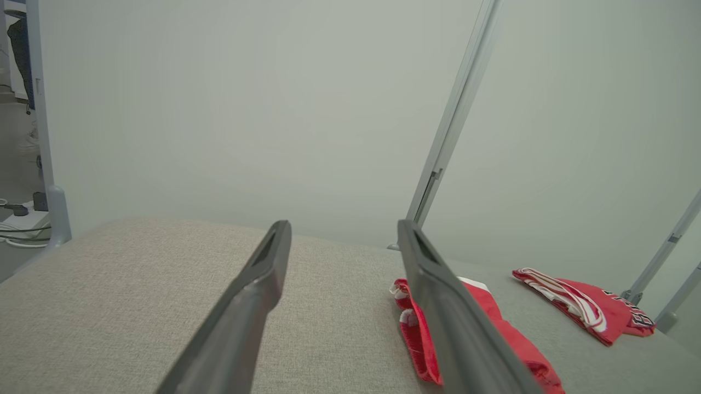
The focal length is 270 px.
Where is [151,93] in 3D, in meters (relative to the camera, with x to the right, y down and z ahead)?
(-0.462, -0.228, 0.614)

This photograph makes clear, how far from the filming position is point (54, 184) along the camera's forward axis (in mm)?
656

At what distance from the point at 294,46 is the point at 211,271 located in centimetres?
52.3

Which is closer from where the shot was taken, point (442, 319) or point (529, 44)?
point (442, 319)

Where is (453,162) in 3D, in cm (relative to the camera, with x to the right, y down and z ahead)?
(29.6, -8.2, 77.3)

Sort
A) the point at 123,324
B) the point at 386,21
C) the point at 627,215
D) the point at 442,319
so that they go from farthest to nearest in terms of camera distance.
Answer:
the point at 627,215 > the point at 386,21 > the point at 123,324 > the point at 442,319

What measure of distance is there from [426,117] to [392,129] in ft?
0.310

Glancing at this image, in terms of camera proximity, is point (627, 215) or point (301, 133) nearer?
point (301, 133)

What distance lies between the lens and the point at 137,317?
9.95 inches

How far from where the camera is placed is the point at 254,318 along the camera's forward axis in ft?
0.223

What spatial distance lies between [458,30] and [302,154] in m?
0.496

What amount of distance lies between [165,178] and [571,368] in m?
0.870

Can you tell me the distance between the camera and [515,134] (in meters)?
0.760

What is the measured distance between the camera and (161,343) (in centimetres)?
23.4

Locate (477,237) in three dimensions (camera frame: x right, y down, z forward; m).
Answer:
(0.415, 0.152, 0.872)

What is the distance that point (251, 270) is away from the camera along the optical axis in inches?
3.16

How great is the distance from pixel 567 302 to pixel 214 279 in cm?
54.5

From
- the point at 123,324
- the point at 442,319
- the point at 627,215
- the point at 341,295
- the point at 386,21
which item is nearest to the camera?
the point at 442,319

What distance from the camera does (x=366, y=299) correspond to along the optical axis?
0.351 m

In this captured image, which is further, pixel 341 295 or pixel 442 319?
pixel 341 295

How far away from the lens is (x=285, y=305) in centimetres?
31.0

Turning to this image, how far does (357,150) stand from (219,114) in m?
0.354

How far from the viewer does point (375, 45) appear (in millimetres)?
639
